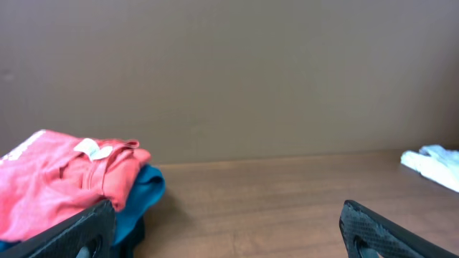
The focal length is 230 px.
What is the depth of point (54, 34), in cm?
50.0
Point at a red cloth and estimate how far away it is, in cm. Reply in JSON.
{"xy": [54, 183], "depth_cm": 29.6}
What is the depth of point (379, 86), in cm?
67.7
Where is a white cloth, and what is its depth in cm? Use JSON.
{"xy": [434, 162], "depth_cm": 63.6}
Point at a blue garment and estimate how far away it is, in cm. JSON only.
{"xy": [148, 188], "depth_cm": 36.9}
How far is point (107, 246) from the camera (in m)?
0.089
